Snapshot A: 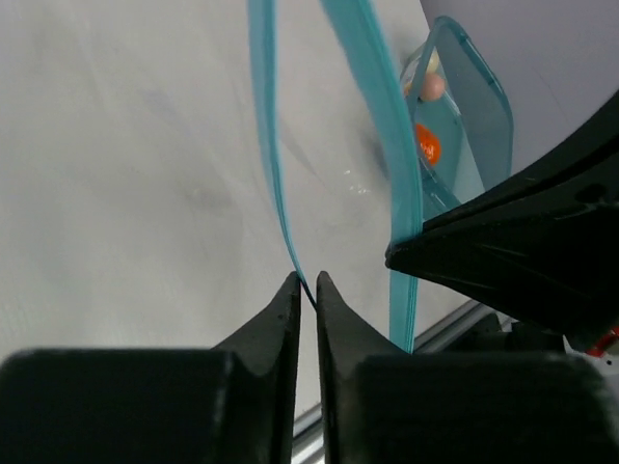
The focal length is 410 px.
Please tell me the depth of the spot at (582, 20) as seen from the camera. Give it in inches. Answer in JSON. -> {"result_in": 27.0}
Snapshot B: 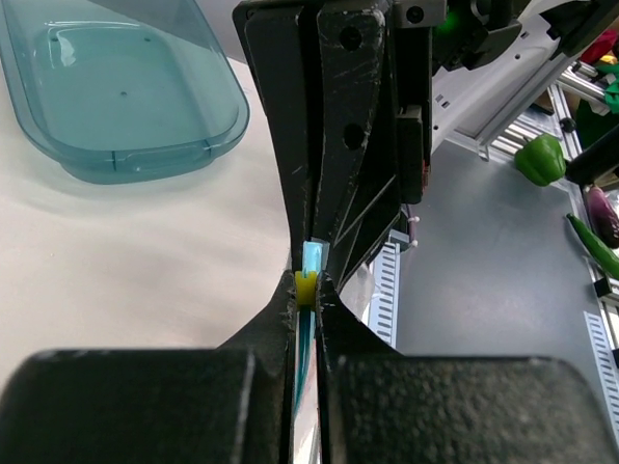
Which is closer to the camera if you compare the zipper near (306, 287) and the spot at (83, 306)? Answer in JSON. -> {"result": "zipper near (306, 287)"}
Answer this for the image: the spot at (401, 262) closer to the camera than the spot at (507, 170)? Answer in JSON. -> {"result": true}
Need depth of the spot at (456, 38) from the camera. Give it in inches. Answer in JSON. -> {"result_in": 9.8}
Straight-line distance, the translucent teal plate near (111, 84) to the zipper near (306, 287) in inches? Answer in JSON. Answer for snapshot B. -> {"result_in": 22.3}
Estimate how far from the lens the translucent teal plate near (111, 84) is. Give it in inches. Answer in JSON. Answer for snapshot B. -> {"result_in": 22.4}
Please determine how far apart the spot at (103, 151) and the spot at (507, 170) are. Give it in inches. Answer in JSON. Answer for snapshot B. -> {"result_in": 27.8}
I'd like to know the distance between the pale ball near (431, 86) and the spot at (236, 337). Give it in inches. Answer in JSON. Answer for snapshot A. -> {"result_in": 26.9}
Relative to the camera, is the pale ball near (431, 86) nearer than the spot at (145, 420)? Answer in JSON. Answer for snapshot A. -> {"result": false}
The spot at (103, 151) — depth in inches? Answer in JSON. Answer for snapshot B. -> {"result_in": 16.2}
